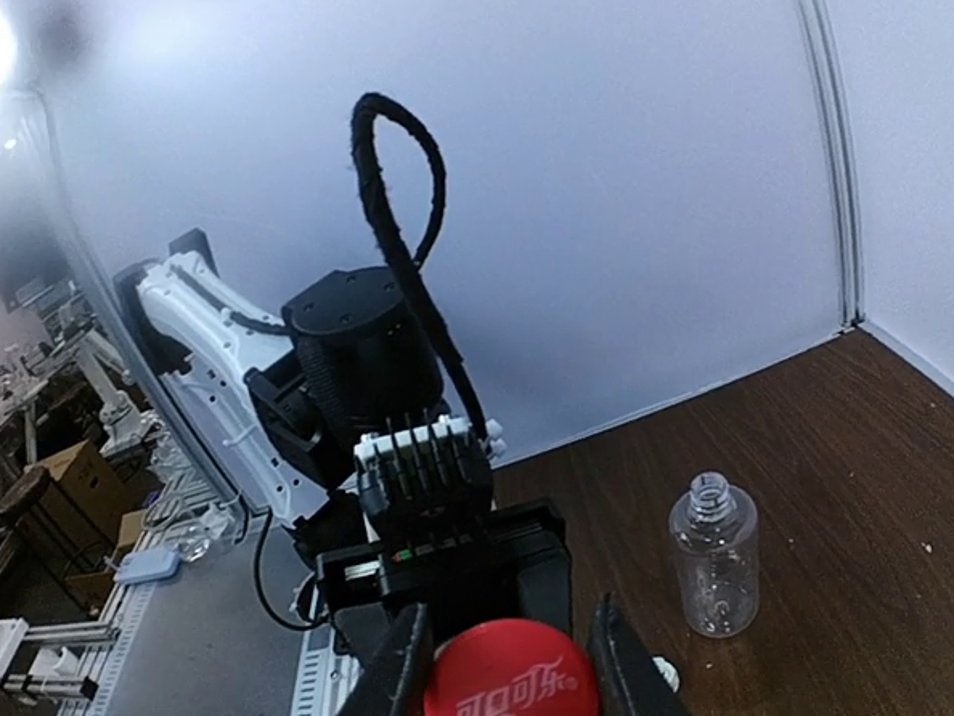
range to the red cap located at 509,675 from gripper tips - 1.4 centimeters
